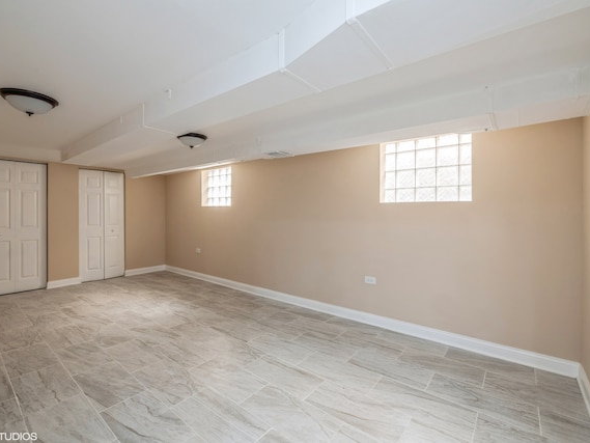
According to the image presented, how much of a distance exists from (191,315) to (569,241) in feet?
14.6

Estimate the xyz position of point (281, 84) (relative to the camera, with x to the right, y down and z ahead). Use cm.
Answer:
(-10, -94, 187)

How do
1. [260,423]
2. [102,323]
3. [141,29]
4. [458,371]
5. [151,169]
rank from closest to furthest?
[141,29] → [260,423] → [458,371] → [102,323] → [151,169]

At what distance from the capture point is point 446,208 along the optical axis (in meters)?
3.24

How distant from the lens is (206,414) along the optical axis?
2017mm

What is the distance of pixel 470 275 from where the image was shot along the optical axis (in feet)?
10.2

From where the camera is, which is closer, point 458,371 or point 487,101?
point 487,101

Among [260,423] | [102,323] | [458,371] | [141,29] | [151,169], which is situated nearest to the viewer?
[141,29]

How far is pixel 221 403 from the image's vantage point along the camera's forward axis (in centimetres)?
214

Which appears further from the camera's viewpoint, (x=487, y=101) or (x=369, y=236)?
(x=369, y=236)

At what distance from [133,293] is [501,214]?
582cm

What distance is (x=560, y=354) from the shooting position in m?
2.67

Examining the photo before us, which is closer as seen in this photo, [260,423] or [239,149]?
[260,423]

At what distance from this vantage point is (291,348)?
10.2 feet

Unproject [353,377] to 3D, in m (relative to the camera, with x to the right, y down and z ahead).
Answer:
(0.53, 1.44, 2.55)

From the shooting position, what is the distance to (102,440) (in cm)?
174

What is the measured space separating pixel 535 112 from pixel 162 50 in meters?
2.80

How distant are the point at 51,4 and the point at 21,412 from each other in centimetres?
273

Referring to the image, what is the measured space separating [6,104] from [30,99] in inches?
27.1

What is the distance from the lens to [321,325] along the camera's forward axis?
12.3 ft

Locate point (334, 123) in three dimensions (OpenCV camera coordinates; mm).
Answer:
(430, -1081, 3056)

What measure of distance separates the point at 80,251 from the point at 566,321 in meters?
7.72

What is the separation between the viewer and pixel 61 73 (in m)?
2.11
